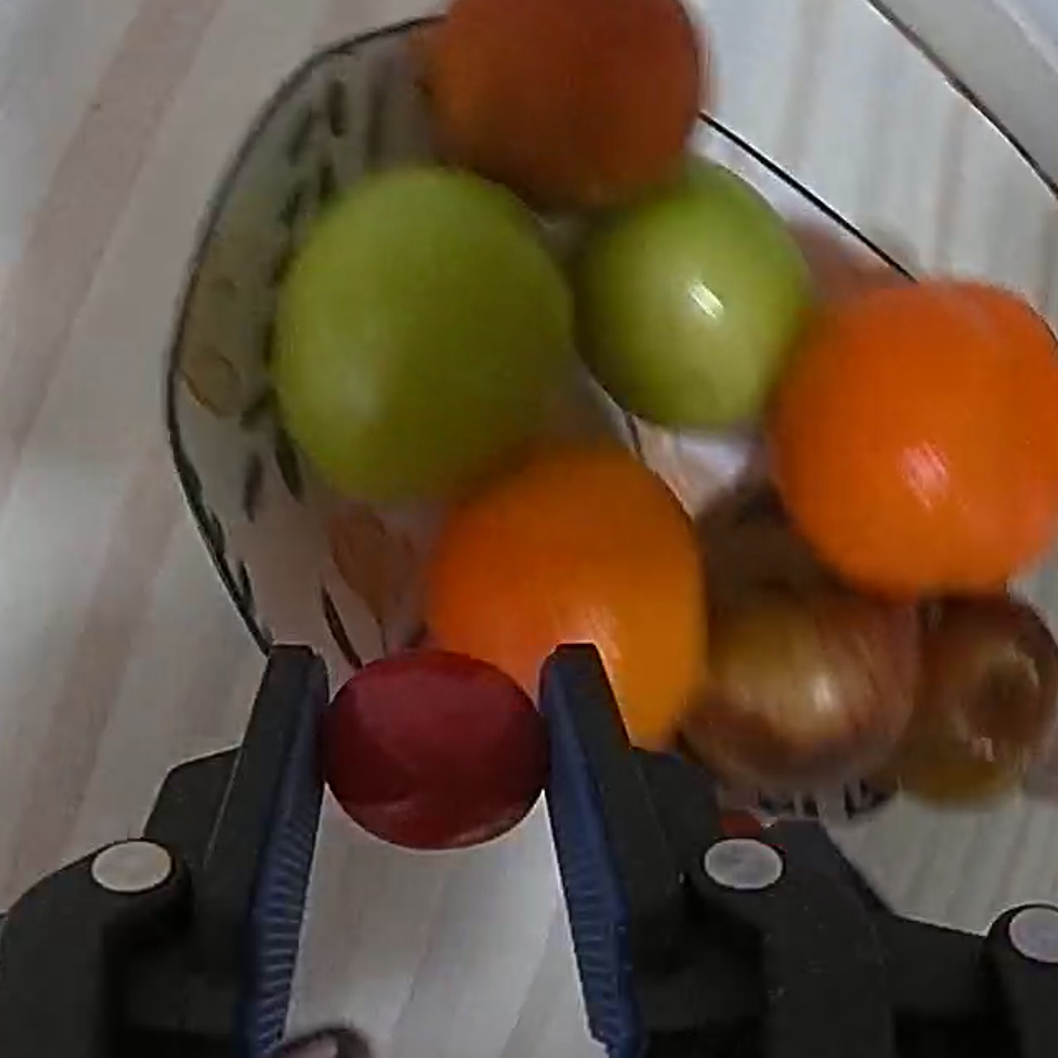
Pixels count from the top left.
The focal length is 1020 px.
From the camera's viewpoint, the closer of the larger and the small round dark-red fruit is the small round dark-red fruit.
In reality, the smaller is 5.1 cm wide.
